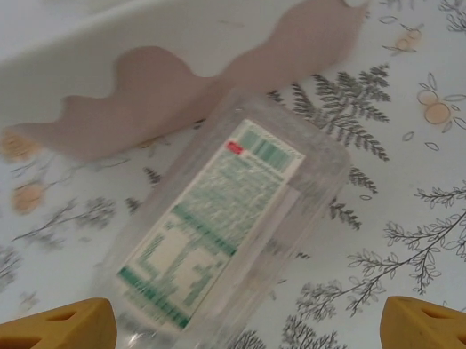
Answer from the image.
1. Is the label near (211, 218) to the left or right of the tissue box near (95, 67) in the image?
right
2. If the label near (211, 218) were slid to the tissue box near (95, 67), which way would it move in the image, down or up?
up
